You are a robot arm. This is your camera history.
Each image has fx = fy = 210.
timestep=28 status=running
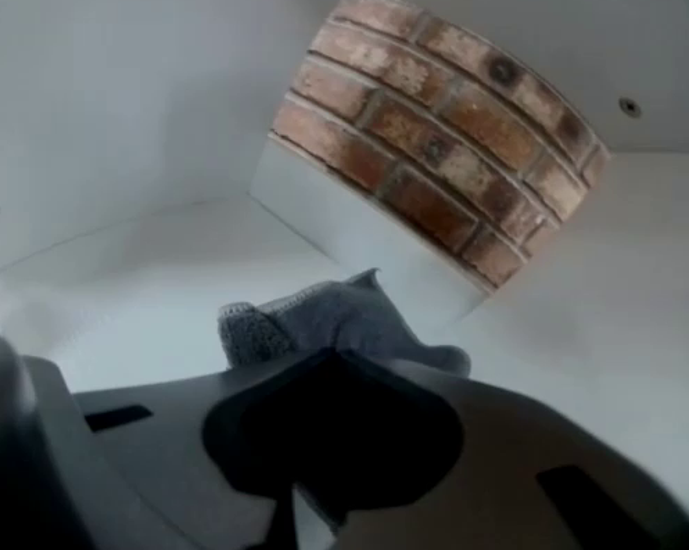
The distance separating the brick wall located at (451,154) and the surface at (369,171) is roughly 98 mm.
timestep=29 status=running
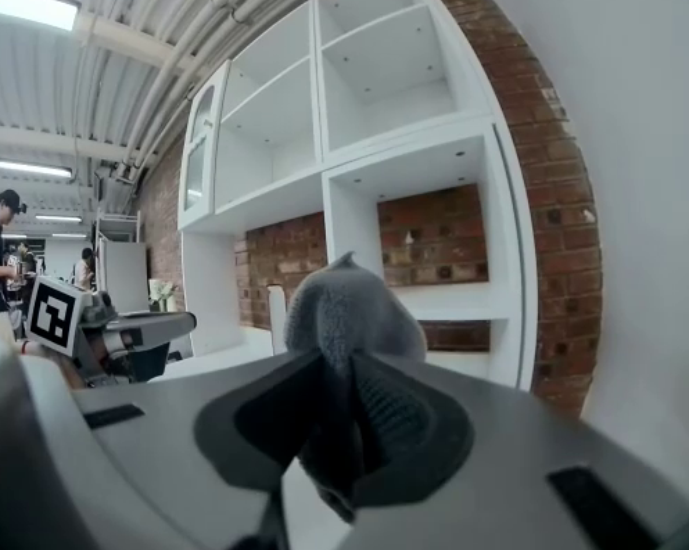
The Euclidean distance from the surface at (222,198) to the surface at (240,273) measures 522 mm.
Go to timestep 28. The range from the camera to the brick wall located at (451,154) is 193 mm.
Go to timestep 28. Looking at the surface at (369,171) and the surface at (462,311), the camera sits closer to the surface at (462,311).
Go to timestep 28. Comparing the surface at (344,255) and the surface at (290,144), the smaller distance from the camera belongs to the surface at (344,255).
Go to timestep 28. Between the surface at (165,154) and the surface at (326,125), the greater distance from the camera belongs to the surface at (326,125).
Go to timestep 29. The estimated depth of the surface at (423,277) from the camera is 589 mm.
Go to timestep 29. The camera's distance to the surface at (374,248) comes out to 508 mm.
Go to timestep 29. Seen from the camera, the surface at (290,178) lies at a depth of 393 mm.
